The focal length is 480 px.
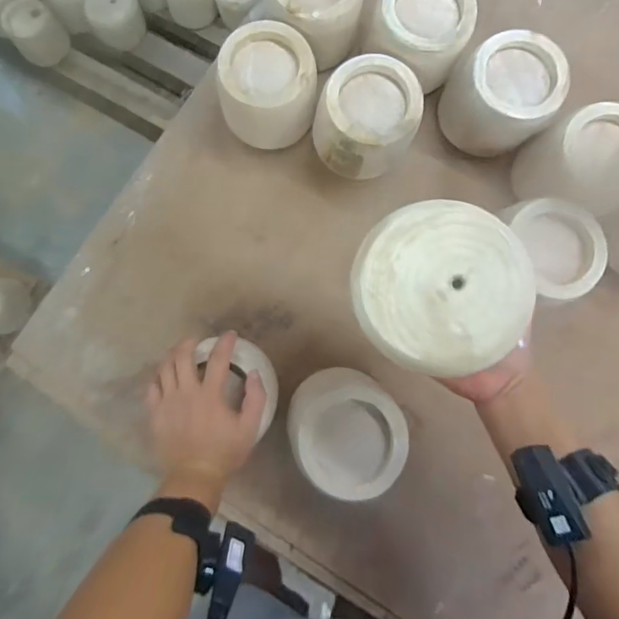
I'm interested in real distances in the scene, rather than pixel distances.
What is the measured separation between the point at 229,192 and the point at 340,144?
7.03 inches

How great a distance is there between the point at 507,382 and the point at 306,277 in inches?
12.39

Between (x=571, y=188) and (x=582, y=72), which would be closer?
(x=571, y=188)

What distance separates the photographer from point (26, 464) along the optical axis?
4.185 feet

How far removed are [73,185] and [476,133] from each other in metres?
1.131

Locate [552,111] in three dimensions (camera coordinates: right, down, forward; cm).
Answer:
(29.6, -24.7, 57.8)

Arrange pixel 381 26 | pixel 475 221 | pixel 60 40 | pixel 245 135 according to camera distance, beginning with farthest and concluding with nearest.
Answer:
pixel 60 40, pixel 245 135, pixel 381 26, pixel 475 221

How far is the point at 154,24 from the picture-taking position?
1.144 m

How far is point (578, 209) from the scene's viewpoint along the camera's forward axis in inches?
22.64

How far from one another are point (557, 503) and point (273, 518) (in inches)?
14.75

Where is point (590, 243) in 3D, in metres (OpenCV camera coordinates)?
(0.328, -0.084, 0.581)

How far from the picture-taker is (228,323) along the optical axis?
0.683m

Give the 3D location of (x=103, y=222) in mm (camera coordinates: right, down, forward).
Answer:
(-301, -131, 677)

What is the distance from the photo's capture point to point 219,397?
52.4 cm

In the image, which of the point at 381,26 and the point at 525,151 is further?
the point at 525,151

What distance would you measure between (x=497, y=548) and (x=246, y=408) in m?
0.393

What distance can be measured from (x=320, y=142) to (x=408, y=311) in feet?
1.154

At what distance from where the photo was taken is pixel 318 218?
70.2 centimetres

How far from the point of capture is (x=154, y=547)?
0.396 metres

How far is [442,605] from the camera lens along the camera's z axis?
2.216 ft

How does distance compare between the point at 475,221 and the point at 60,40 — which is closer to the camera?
the point at 475,221

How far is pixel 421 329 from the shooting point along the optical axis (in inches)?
14.99

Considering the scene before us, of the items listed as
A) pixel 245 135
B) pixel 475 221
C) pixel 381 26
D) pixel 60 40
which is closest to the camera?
pixel 475 221
